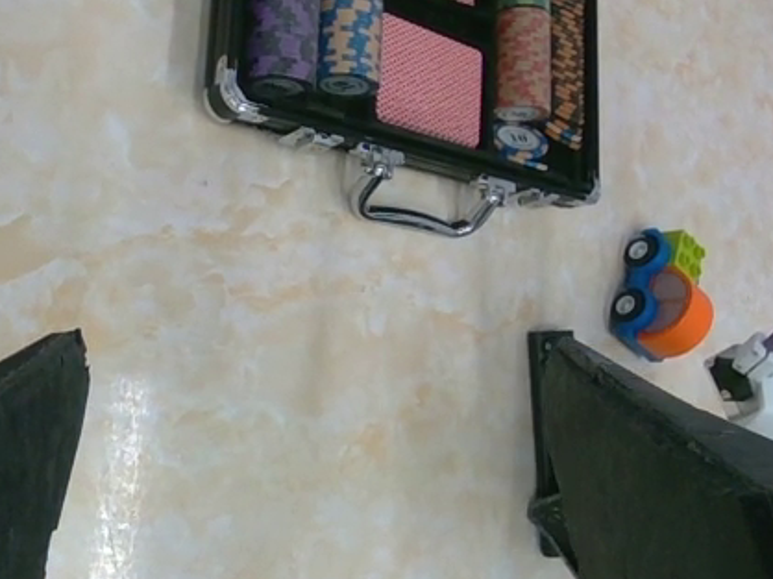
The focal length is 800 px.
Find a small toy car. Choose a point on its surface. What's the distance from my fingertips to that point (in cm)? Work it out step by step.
Where the fingertips would meet: at (307, 359), depth ≈ 14.9 cm
Small toy car: at (661, 306), depth ≈ 59.1 cm
Ahead = object depth − fingertip depth = 59.1 − 14.9 = 44.2 cm
Right of the fingertips ≈ 26.3 cm
Down from the fingertips ≈ 1.8 cm
Distance = √(ahead² + right² + down²) = √(44.2² + 26.3² + 1.8²) = 51.5 cm
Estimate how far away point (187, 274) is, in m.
0.409
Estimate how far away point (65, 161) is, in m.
0.377
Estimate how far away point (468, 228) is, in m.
0.511
